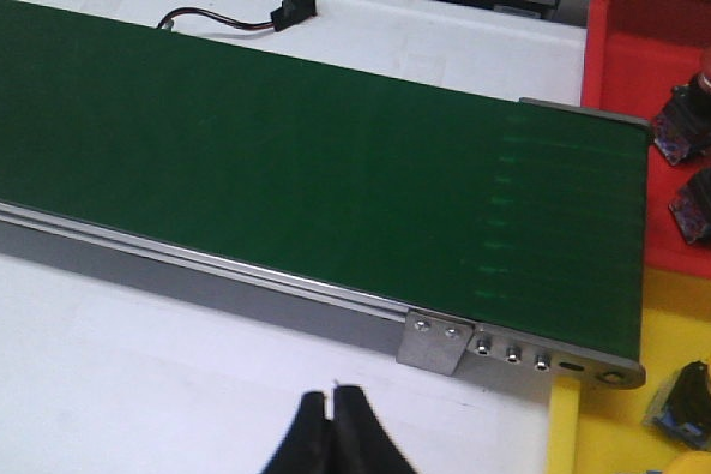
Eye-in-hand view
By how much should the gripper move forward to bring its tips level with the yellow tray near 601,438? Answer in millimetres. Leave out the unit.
179
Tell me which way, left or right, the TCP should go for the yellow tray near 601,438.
right
